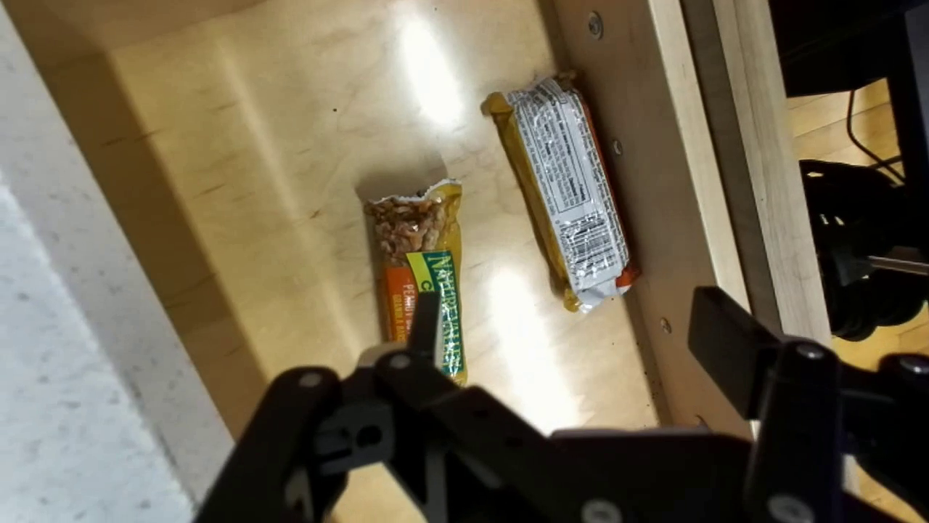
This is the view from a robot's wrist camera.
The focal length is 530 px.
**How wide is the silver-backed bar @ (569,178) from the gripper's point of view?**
Probably around 0.044 meters.

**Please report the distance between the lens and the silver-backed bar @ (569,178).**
0.269 meters.

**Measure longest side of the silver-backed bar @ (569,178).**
Probably 0.123 meters.

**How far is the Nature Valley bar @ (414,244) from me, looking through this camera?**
0.263 meters or so.

